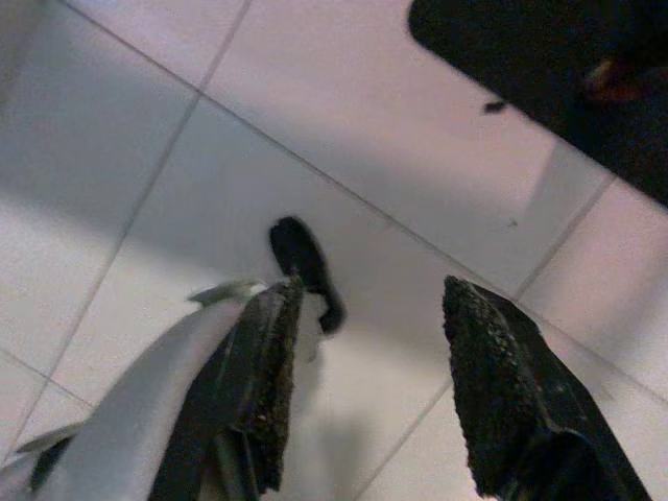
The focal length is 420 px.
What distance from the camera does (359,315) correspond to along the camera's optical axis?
638 millimetres

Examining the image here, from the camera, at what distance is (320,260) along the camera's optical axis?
63.1 centimetres

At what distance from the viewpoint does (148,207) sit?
0.657m

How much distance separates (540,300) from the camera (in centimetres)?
61.4

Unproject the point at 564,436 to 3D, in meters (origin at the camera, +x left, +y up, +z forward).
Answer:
(-0.035, -0.029, 0.064)

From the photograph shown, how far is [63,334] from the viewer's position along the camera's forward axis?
2.295 ft

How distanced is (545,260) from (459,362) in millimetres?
582

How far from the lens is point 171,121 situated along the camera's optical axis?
0.636 metres

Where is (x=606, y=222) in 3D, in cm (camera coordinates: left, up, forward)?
(-39.0, 3.2, 60.2)

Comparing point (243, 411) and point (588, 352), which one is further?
point (588, 352)

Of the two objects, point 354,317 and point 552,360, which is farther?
point 354,317

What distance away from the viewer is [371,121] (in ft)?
1.992

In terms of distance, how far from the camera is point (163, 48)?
0.630 m

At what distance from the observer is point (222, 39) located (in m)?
0.615

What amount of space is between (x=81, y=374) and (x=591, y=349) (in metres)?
0.805

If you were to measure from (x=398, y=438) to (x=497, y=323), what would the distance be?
25.97 inches

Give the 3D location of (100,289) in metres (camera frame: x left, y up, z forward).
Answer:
(0.383, -0.072, 0.690)

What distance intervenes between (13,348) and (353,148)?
0.658 m

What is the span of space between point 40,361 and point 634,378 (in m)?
0.938

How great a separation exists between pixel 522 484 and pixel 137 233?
0.688 metres
